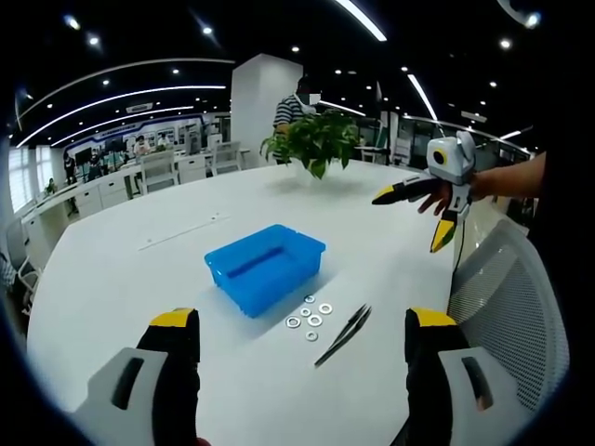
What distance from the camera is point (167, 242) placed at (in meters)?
0.397

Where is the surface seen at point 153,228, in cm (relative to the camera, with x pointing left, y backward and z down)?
(43.8, -46.2, 1.2)

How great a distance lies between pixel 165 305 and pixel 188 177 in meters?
2.484

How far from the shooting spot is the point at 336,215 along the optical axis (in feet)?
1.900

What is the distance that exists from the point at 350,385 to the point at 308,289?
16.7 cm

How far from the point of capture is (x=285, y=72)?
282.5cm

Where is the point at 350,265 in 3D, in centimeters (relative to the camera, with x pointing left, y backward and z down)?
(-9.4, -36.1, 7.8)

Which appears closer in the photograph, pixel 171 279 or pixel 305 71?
pixel 171 279

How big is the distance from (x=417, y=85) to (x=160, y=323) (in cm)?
524.6

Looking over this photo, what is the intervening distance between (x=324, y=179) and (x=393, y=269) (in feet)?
2.396

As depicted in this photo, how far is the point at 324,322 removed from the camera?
241 millimetres

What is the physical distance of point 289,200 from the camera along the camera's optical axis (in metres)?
0.683

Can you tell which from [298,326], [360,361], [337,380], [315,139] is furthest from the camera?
[315,139]

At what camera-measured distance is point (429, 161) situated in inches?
10.48

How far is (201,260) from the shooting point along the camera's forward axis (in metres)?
0.352

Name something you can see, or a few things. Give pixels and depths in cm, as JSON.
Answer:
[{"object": "blue container", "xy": [263, 264], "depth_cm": 35.1}]

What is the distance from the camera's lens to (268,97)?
9.226ft

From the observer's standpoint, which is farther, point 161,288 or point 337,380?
point 161,288
